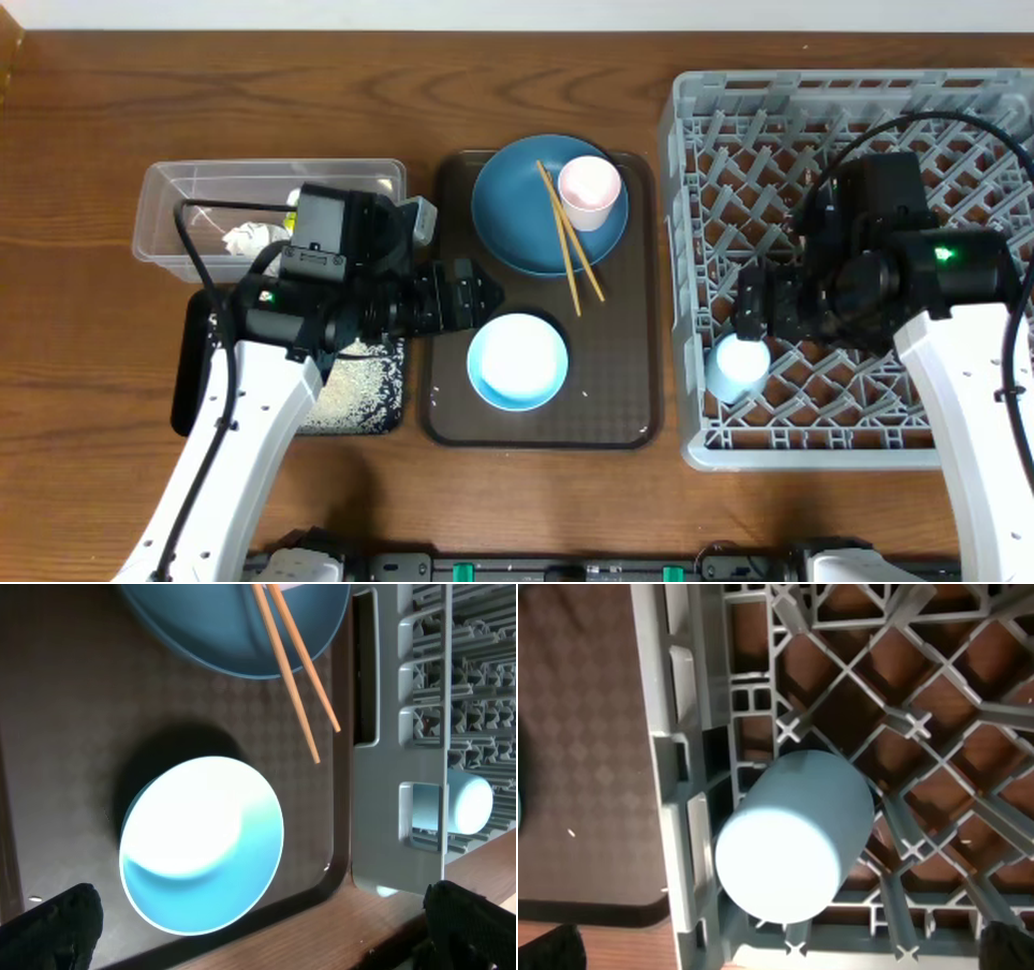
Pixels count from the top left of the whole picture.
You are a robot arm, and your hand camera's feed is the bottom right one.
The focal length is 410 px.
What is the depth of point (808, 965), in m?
0.275
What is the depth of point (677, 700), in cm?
20.9
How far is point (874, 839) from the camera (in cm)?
27.3
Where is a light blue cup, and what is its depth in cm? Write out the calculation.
Pixel: (796, 836)
Edge pixels: (745, 798), (847, 874)
Span in the image = sqrt((847 - 745)^2 + (874 - 798)^2) = 127 px
Physical span ≈ 5.6 cm
Depth = focal length * physical span / span in the image = 410 * 5.6 / 127 = 18.1 cm
